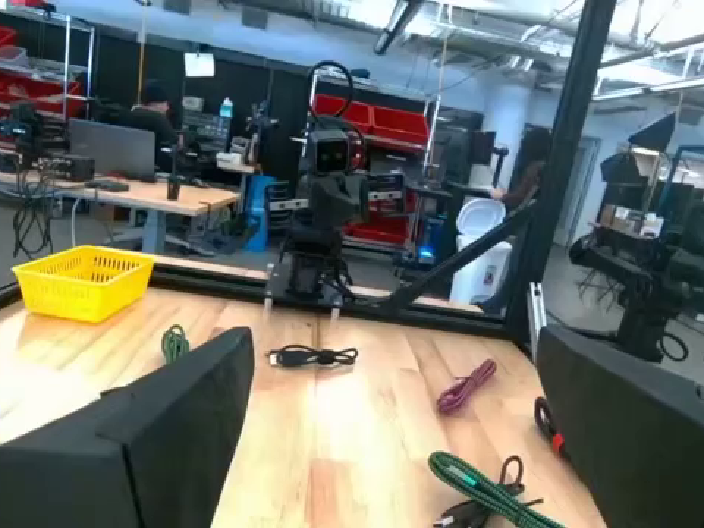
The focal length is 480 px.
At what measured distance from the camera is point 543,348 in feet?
0.346

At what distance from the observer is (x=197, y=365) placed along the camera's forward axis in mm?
83

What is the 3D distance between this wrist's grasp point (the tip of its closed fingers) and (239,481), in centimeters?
31.1

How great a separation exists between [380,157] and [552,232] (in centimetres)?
337.2

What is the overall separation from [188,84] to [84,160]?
9.611 ft

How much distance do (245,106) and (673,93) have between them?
14.020 feet

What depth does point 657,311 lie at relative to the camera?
31.70 inches

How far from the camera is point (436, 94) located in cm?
471.4

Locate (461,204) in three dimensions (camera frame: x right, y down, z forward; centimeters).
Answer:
(88.0, -47.8, 381.8)

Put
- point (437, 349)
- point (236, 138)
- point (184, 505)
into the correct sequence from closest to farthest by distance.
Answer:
point (184, 505), point (437, 349), point (236, 138)

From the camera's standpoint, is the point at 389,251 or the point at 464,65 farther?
the point at 464,65

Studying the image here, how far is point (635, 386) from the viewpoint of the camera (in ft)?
0.246

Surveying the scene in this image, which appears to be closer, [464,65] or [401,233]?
[401,233]

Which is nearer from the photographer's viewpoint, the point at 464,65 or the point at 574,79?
the point at 574,79

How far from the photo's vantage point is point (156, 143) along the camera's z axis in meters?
2.297

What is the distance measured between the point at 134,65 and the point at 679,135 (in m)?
5.289

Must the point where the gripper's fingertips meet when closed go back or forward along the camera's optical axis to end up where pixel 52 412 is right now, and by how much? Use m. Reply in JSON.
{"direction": "forward", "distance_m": 0.295}

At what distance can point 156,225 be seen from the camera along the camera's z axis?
217.9 cm

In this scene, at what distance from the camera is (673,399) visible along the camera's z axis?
6.9 centimetres

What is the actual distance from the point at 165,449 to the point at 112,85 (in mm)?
5133

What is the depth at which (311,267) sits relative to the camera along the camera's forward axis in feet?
2.503

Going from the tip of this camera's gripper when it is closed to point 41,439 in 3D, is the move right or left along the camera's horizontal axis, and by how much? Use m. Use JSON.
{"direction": "left", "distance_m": 0.050}

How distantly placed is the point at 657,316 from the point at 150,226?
201.2cm

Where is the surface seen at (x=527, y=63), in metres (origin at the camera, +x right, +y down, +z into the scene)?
(1.754, -2.003, 4.717)

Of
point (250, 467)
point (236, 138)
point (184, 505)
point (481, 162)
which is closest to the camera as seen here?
point (184, 505)

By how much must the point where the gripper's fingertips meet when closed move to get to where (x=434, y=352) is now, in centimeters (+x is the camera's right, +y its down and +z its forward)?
(11.0, 11.0, 58.5)

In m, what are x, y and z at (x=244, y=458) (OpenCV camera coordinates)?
(-0.089, 0.161, 0.392)
